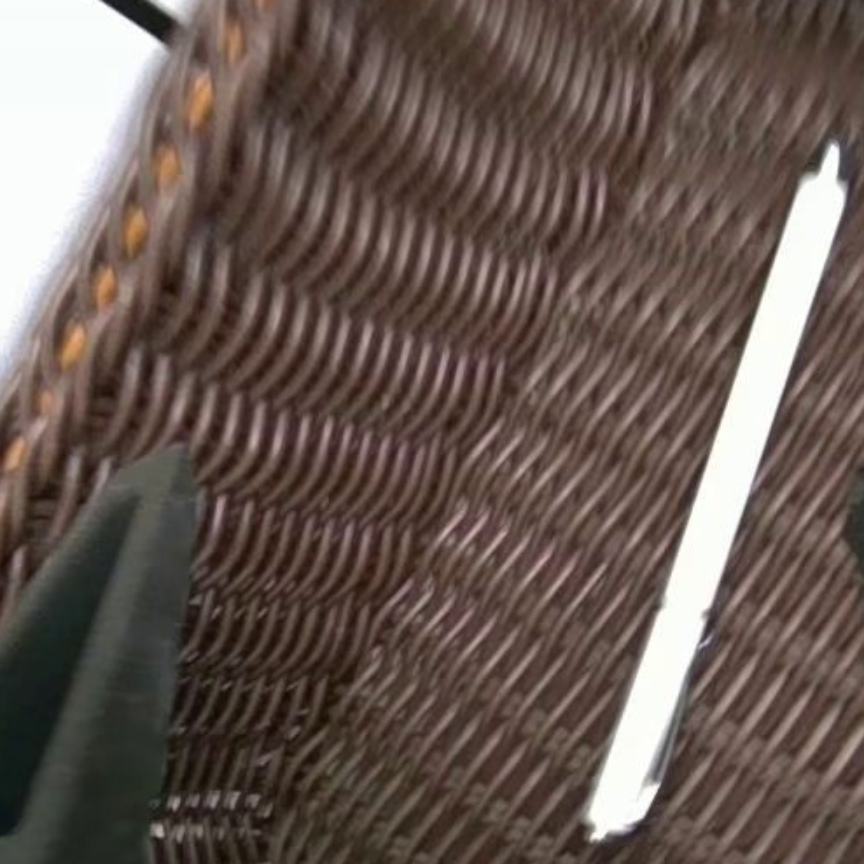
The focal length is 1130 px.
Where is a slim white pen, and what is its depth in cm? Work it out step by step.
Position in the image: (721, 488)
Endpoints: (608, 840), (842, 151)
Size in pixels = √((842 − 608)² + (840 − 151)²) = 728 px
Actual size ≈ 14.6 cm
Distance from the camera = focal length × actual size / size in pixels = 1130 × 14.6 / 728 = 22.7 cm
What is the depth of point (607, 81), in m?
0.226
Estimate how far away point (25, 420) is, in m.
0.179
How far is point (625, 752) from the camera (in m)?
0.225
